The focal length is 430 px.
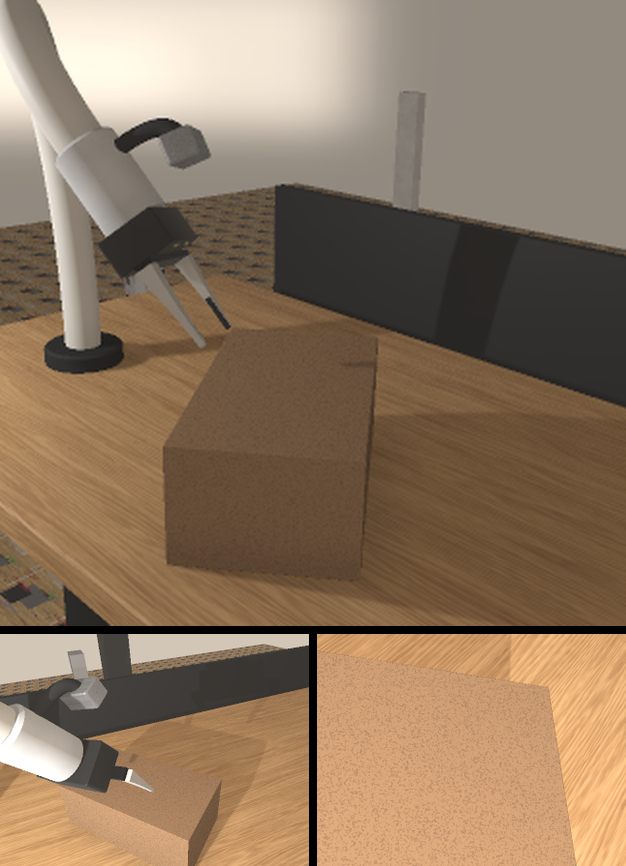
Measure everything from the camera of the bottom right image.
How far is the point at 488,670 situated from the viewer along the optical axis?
1.248 feet

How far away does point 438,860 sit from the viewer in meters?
0.184

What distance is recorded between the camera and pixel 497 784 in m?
0.212

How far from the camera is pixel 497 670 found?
1.259ft

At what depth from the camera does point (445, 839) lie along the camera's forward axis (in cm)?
19.0
